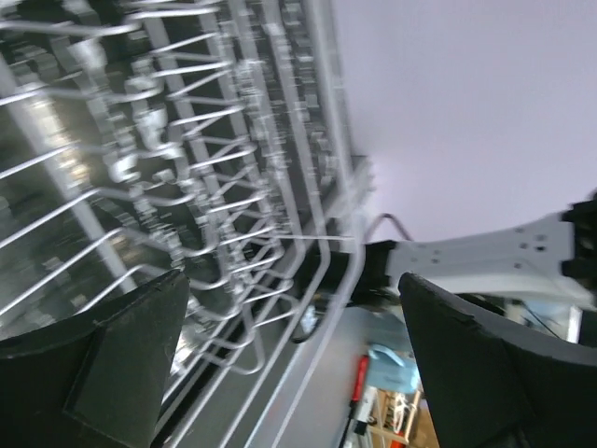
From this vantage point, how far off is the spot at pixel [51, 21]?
0.215m
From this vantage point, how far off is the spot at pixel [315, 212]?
0.538m
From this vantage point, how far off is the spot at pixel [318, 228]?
0.549m
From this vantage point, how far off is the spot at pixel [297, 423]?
0.543m
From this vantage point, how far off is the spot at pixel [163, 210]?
0.298m
